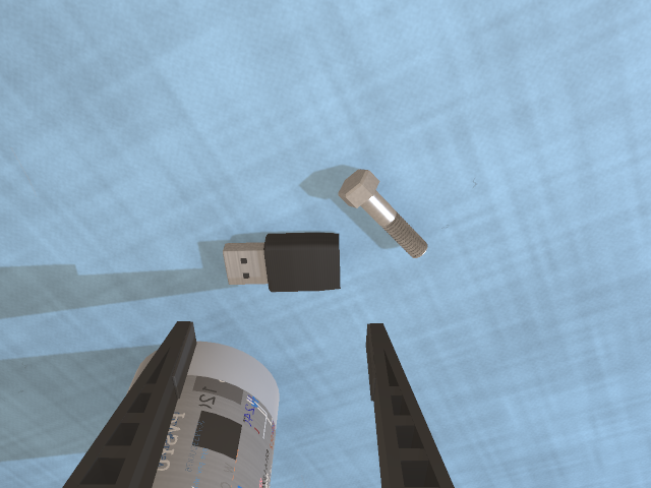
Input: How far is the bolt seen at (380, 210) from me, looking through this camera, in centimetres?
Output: About 13.0 cm
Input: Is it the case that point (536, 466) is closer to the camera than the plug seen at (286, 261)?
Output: No
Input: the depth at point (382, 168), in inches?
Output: About 5.2 in
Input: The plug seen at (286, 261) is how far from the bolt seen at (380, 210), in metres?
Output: About 0.030 m
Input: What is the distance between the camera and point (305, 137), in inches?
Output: About 5.0 in
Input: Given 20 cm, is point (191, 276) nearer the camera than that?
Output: Yes
